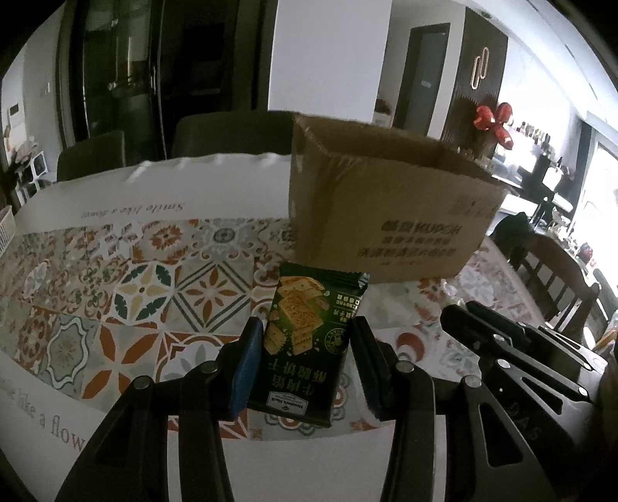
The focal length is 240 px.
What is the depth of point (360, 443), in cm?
14.7
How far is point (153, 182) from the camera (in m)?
0.424
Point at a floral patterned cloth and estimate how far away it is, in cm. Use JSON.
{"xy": [138, 293], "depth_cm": 22.5}
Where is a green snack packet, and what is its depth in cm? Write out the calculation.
Position in the image: (314, 304)
Opposite edges: (265, 331), (345, 350)
Size in pixels = sqrt((345 - 265)^2 + (350 - 331)^2) = 82 px
Actual size: about 4.0 cm
Depth = focal length * actual size / size in pixels = 240 * 4.0 / 82 = 11.7 cm
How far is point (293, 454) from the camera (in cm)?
13.8
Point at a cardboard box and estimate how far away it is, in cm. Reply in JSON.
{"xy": [389, 204], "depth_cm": 18.8}
